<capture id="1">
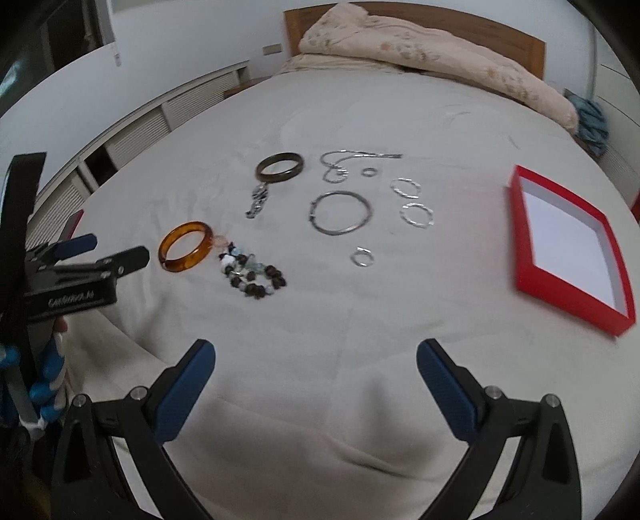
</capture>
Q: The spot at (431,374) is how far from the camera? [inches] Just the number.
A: 3.5
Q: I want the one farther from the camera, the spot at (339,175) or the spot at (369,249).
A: spot at (339,175)
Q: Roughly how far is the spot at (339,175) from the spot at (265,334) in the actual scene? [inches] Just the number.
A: 9.1
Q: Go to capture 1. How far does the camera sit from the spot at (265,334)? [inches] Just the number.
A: 7.5
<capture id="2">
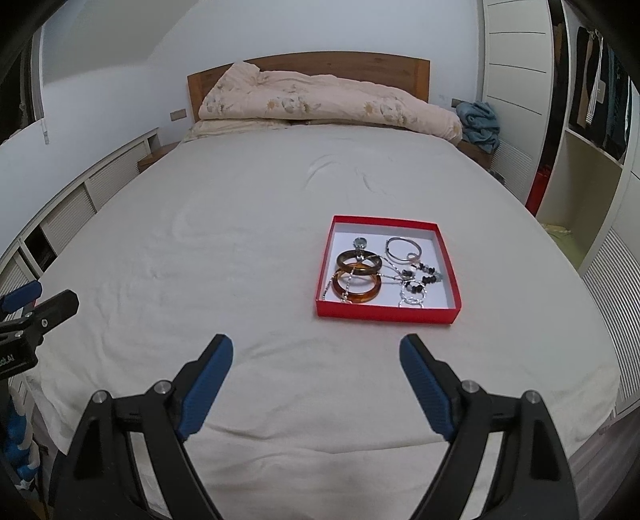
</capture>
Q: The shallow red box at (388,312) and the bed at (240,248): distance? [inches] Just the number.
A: 11.9
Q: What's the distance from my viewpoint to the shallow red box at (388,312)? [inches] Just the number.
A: 12.3
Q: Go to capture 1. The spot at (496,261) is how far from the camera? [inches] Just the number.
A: 7.9
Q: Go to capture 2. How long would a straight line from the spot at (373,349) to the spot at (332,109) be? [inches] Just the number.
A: 52.0
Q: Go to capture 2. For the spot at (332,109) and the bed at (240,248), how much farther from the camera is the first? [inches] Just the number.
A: 27.7
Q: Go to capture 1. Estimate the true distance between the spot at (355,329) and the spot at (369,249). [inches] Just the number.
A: 3.3
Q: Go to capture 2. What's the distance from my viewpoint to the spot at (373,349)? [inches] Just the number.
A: 11.9
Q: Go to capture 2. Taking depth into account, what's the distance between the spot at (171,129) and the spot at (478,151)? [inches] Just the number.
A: 99.0
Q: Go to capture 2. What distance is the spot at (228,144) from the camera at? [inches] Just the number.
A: 43.5
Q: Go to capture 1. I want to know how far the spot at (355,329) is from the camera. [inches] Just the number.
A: 7.2
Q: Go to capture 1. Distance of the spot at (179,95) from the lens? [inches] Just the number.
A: 44.3
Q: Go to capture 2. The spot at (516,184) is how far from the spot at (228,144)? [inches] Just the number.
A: 69.7
